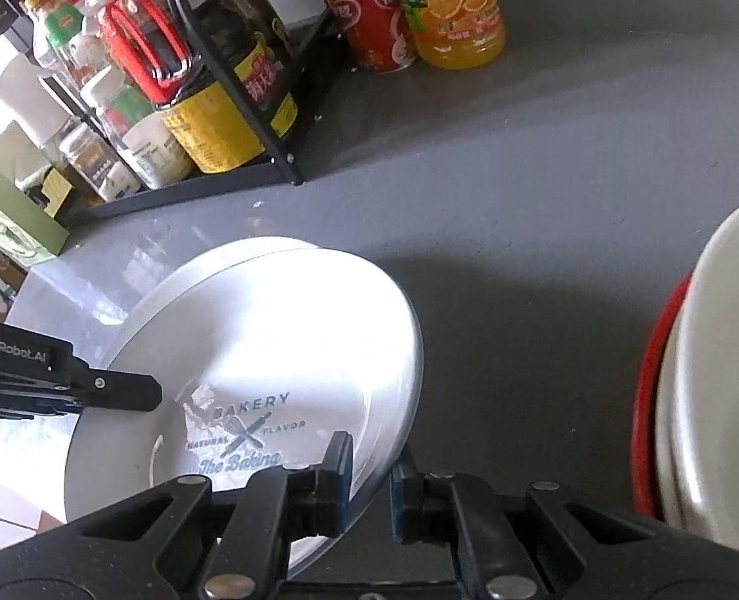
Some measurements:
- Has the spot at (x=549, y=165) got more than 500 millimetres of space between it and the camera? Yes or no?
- no
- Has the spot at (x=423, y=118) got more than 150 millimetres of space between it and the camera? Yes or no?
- yes
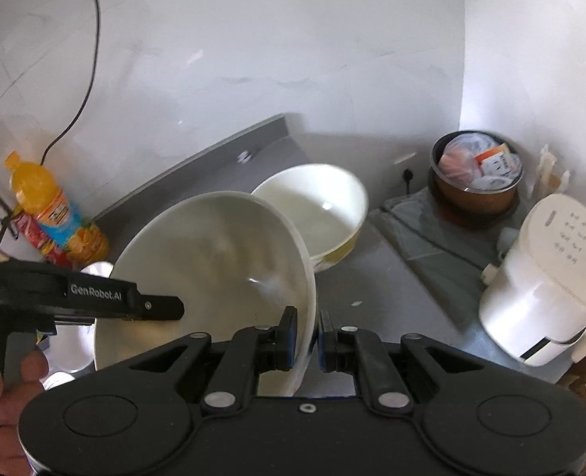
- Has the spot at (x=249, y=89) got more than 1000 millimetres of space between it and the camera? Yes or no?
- no
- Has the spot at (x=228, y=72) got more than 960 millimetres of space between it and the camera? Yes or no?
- no
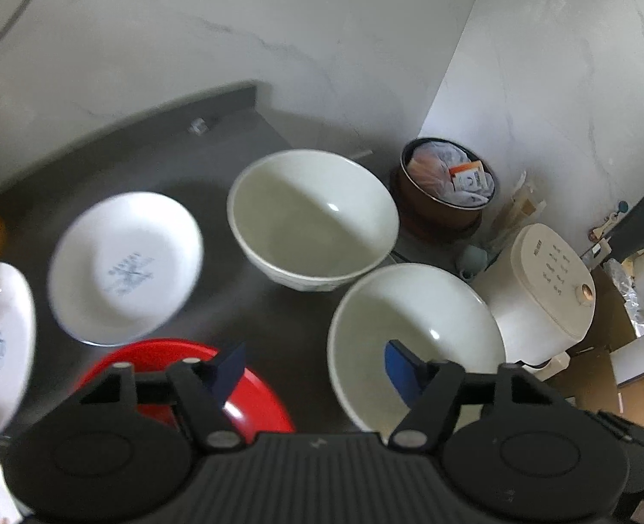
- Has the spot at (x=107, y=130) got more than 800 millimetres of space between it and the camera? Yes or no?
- no
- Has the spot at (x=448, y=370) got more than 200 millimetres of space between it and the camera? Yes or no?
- no
